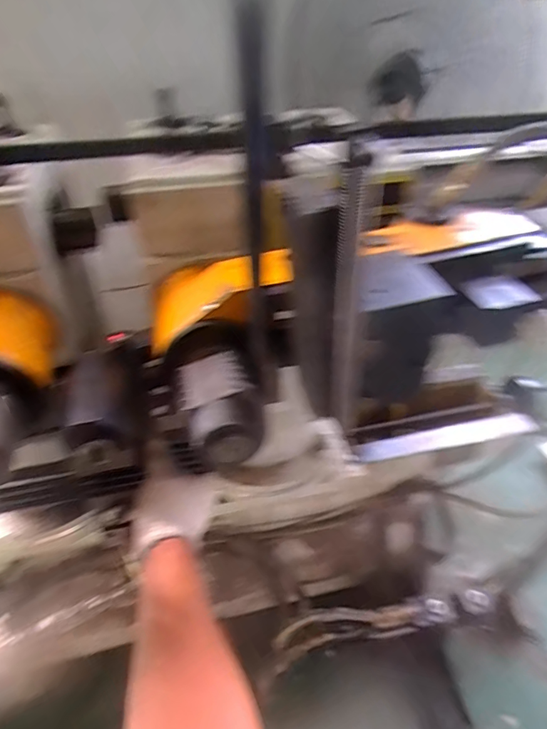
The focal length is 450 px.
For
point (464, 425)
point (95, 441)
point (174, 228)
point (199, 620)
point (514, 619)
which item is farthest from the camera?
point (514, 619)

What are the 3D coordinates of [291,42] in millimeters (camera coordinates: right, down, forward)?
(55, -960, 1349)

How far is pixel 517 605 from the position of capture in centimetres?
130.0

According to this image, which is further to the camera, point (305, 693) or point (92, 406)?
point (305, 693)

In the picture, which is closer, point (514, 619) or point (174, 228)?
point (174, 228)

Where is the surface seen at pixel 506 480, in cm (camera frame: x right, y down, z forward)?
(91.5, 45.6, 177.9)

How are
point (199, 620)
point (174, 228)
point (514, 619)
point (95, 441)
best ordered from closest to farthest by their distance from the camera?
point (199, 620), point (95, 441), point (174, 228), point (514, 619)

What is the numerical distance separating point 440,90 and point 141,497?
1.518 metres

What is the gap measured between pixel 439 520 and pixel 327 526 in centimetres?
59.8

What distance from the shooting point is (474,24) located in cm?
146.2

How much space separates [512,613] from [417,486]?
19.45 inches

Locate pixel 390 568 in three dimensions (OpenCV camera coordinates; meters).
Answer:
(0.352, 0.613, 1.359)

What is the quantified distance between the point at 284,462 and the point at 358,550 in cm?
48.3

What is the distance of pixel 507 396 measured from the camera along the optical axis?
129.0 centimetres

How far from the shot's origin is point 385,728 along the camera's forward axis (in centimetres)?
115.1

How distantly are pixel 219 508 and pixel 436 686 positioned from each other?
786 millimetres

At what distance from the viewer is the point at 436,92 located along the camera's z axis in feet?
4.663

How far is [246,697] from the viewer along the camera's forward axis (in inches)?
12.85

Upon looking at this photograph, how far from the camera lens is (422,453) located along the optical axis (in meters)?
1.133

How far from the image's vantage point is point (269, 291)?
0.485m

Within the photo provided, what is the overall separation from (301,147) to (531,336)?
1.201 meters

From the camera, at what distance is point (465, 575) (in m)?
1.403
